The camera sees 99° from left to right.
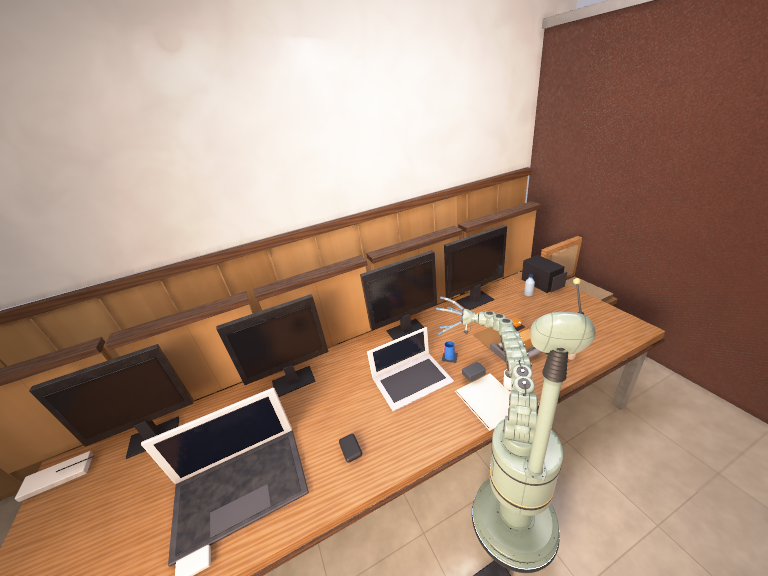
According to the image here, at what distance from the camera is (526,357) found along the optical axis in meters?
1.533

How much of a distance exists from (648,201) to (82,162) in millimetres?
3846

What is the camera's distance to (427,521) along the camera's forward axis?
6.690ft

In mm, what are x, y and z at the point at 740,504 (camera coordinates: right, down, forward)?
(2086, 1267, 1910)

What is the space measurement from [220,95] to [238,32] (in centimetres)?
37.2

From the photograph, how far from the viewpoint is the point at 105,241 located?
2128 mm

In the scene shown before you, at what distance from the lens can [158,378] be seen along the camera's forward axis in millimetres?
1751

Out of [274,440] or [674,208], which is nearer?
[274,440]

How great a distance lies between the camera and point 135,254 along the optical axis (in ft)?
7.318

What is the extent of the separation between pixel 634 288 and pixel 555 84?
1907mm

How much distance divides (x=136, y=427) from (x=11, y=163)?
1.610 metres

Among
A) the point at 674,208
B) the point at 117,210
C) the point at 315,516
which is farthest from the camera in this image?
the point at 674,208

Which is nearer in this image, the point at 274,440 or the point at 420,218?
the point at 274,440

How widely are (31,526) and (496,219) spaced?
3.209 m

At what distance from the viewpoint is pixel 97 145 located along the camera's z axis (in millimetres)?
1915

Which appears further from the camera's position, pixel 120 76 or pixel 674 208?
pixel 674 208

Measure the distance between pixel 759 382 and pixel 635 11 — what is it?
2.670 meters

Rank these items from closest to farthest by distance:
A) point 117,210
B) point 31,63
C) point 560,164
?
1. point 31,63
2. point 117,210
3. point 560,164

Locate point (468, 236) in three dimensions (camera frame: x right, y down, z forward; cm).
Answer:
(61.0, -37.2, 235.8)

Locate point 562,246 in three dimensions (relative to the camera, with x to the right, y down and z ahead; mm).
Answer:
(1582, -368, 2894)

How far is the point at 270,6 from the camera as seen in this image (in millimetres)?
1978

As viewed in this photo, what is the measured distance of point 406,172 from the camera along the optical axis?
9.261 ft

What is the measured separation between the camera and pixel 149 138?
2.001m
